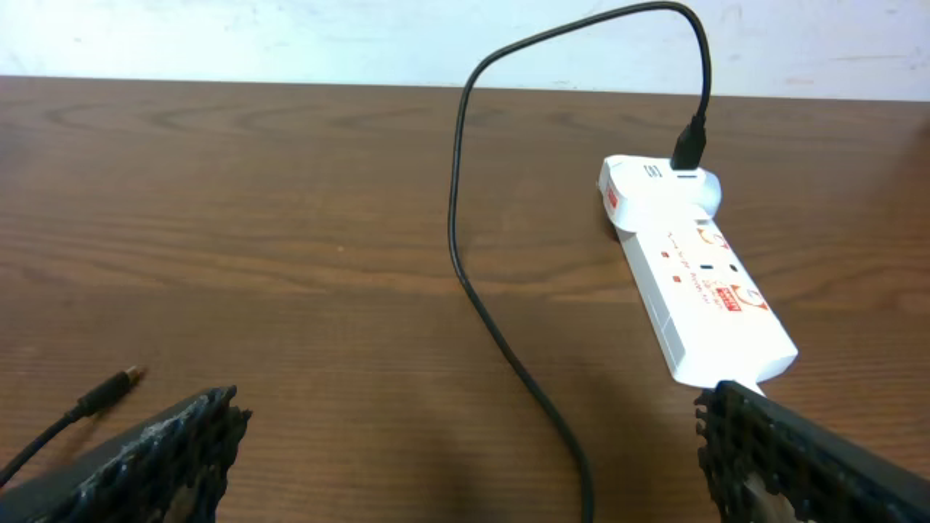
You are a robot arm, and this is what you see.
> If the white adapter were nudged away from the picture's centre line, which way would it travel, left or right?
Right.
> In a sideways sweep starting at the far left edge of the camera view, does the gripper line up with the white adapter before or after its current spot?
After.
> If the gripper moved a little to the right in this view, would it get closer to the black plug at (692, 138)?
Yes.
